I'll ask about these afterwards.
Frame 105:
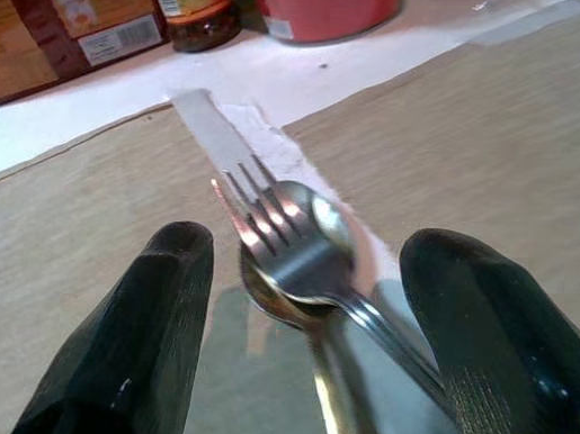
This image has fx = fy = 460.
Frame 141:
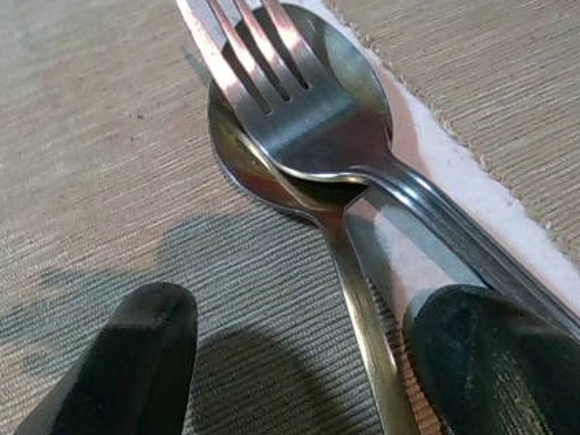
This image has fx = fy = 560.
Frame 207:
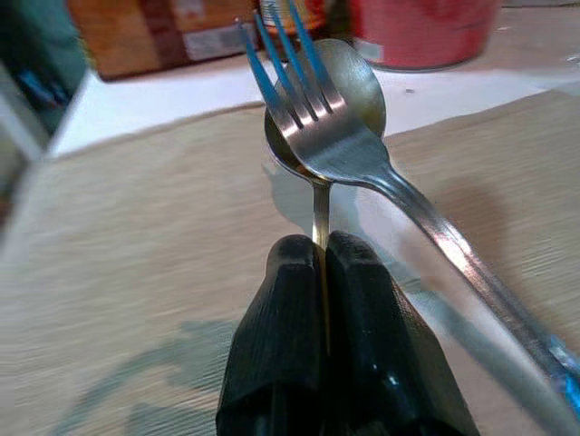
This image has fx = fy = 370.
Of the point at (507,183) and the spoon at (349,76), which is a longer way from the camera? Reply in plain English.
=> The point at (507,183) is more distant.
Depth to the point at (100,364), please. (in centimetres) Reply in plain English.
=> Looks like 13.1 centimeters.
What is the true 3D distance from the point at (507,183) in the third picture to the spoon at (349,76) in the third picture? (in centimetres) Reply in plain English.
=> ~9.0 centimeters
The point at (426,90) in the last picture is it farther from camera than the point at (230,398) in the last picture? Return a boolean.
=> True
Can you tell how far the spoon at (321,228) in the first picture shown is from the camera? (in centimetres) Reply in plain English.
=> 17.4 centimeters from the camera.
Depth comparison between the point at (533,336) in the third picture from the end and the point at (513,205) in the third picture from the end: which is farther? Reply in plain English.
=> The more distant is the point at (513,205) in the third picture from the end.
